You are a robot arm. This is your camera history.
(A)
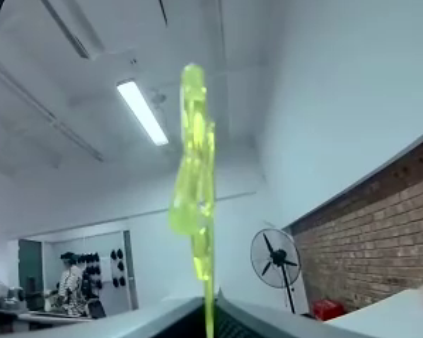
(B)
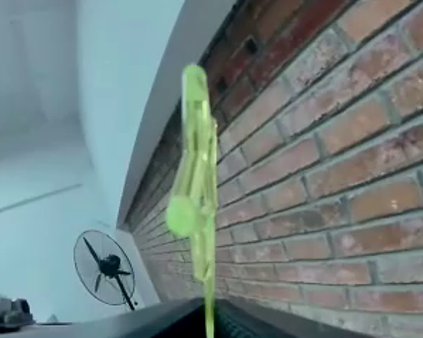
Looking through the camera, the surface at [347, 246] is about 0.32 metres away.
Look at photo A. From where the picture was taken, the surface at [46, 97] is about 2.35 metres away.
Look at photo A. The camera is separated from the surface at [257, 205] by 3.41 metres.
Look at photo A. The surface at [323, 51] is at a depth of 1.18 metres.
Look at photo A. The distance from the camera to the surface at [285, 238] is 3.02 metres.
